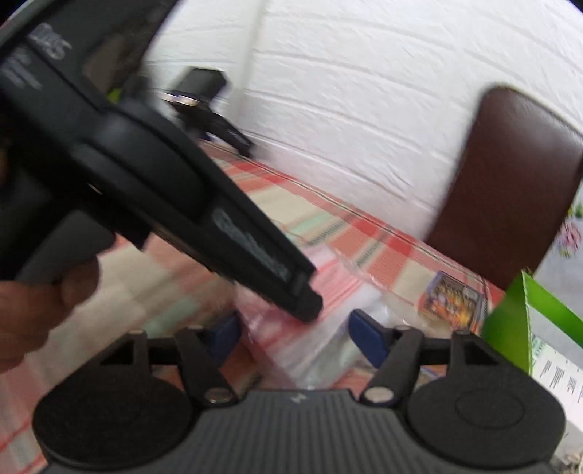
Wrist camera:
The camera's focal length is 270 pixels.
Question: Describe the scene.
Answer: A black gripper at the bottom edge faces a shiny pinkish plastic package on a striped or checked cloth. A large black device reaches in from the left, where part of a hand is visible. A green and white item with a barcode is at the right, with a dark brown rounded object and a white brick wall behind.

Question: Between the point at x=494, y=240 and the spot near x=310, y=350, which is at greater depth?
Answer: point at x=494, y=240

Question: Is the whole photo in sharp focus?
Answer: No, parts of it are blurry, including the large black device on the left.

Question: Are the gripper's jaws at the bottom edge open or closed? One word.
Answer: Open

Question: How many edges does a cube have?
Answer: Twelve edges

